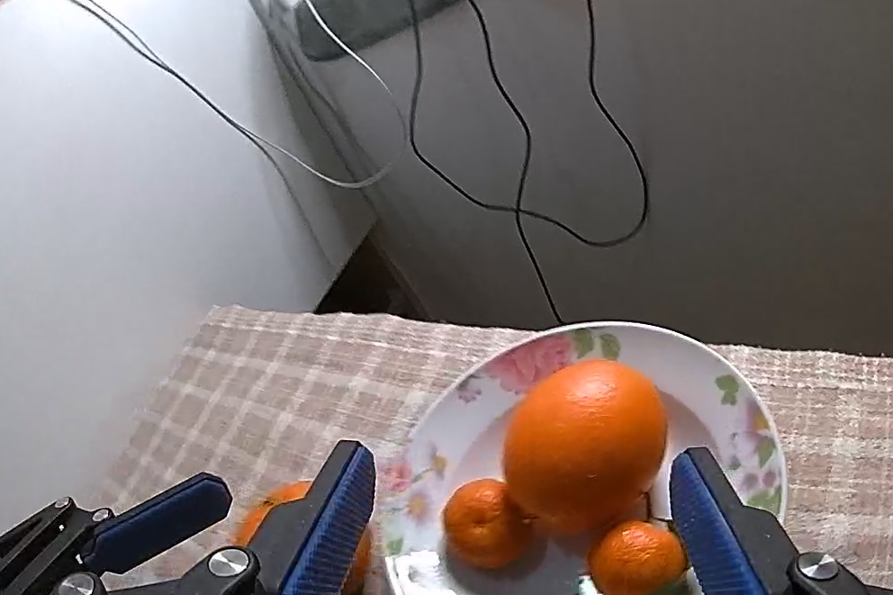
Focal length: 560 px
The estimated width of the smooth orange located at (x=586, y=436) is 7 cm.
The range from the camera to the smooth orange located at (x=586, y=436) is 20 cm.
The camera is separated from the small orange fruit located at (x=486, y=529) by 22 cm.
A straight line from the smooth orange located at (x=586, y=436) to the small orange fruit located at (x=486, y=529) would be 6 cm long.
